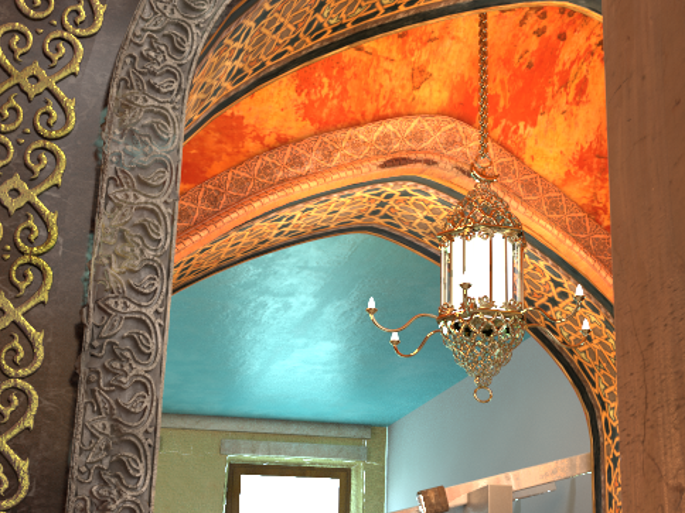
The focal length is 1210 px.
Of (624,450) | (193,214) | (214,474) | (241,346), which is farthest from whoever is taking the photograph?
(214,474)

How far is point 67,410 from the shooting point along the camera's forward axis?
3.32 meters

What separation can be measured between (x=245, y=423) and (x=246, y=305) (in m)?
4.51

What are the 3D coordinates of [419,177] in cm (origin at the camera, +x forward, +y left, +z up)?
(760, -49, 50)

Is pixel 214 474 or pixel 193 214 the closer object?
pixel 193 214

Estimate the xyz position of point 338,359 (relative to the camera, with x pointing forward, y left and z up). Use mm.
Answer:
(12081, -8, -1030)

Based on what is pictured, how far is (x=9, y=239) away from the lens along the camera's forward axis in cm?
342

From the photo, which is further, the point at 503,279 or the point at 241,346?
the point at 241,346

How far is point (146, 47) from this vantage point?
11.8ft

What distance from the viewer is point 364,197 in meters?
7.79

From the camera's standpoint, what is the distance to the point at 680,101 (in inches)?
62.3

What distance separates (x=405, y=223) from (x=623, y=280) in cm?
660

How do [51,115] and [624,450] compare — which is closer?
[624,450]

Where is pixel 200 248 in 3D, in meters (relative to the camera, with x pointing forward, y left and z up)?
(7.23, 0.81, 0.05)

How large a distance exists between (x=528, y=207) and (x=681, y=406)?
6156 millimetres

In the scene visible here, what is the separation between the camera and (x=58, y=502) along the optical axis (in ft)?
10.6

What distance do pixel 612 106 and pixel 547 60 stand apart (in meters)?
5.85

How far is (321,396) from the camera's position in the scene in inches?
535

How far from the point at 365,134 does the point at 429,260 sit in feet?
5.23

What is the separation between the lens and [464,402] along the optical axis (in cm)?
1266

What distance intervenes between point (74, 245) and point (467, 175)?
4324mm

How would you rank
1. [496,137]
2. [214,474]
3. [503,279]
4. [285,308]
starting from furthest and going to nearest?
1. [214,474]
2. [285,308]
3. [496,137]
4. [503,279]

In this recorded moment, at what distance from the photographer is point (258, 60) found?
4684mm
